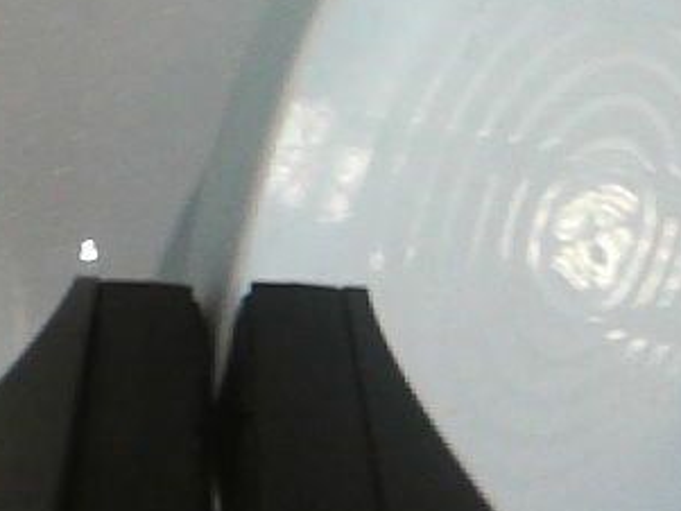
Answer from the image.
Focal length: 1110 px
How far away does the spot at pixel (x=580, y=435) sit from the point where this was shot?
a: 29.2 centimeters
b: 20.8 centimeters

b

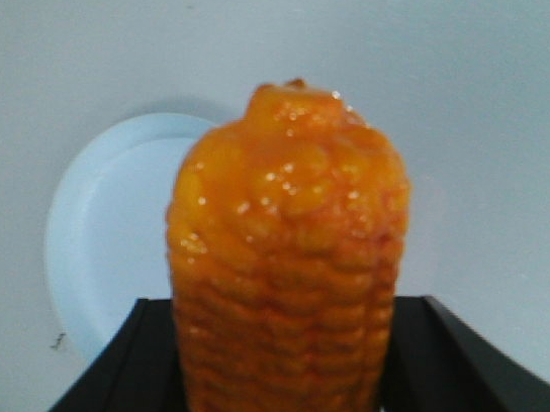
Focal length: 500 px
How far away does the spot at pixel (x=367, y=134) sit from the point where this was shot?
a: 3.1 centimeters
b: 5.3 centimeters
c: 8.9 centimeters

c

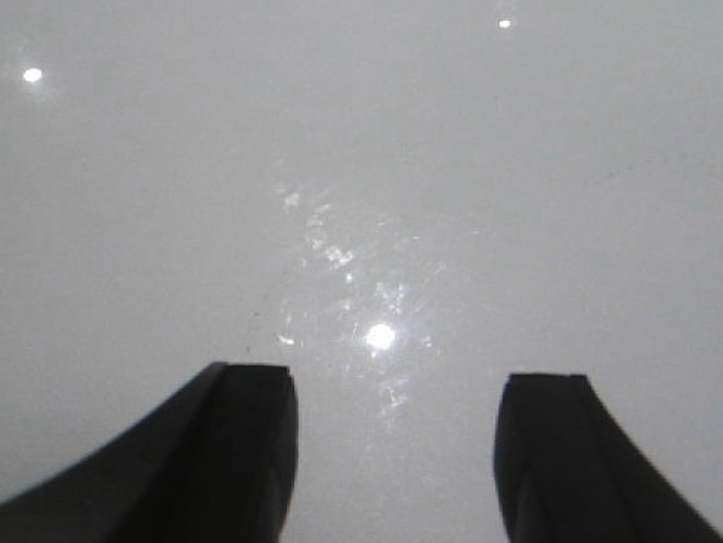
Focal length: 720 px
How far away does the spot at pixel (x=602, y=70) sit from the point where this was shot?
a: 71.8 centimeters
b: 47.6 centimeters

b

